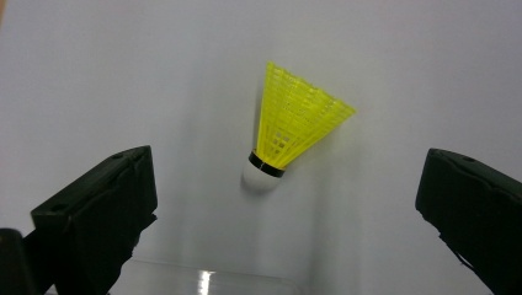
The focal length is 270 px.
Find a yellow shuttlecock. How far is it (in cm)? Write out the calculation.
Pixel: (302, 112)
Endpoints: (255, 187), (312, 85)
Span in pixels = sqrt((312 - 255)**2 + (187 - 85)**2) = 117 px
Physical span ~ 7.8 cm
Depth = focal length * physical span / span in pixels = 270 * 7.8 / 117 = 18.0 cm
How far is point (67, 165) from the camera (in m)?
0.23
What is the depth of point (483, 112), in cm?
17.6
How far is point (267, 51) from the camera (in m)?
0.21
